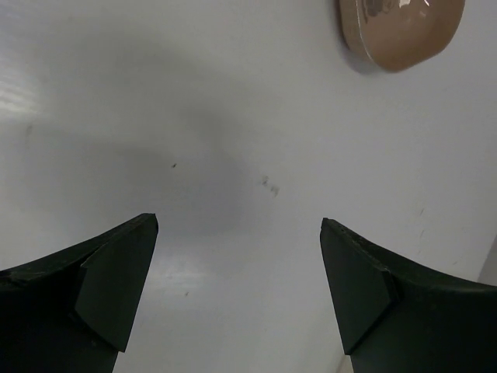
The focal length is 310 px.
Operator: How far must the jaws travel forward to reach the level of the brown plate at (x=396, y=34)?
Robot: 8.2 inches
Operator: Horizontally speaking, is the brown plate right of the tool tip? (yes/no)
Robot: Yes
